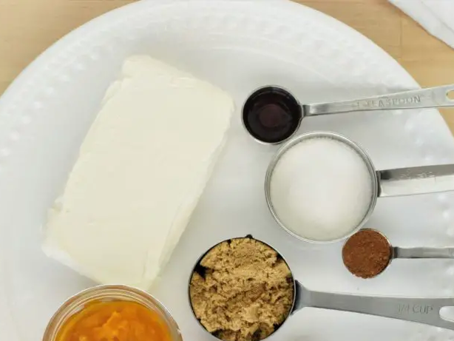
Do you know how wide the brown sugar at pixel (242, 291) is? ~5.3 cm
Do you know how wide the block of cream cheese is? ~6.5 cm
Do you know how wide the metal rim of measuring cup at pixel (338, 138) is? ~5.9 cm
In the real world, how long is the block of cream cheese? ~11.6 cm
distance the brown sugar at pixel (242, 291) and the stainless steel measuring cup at pixel (376, 304) ~7.0 cm
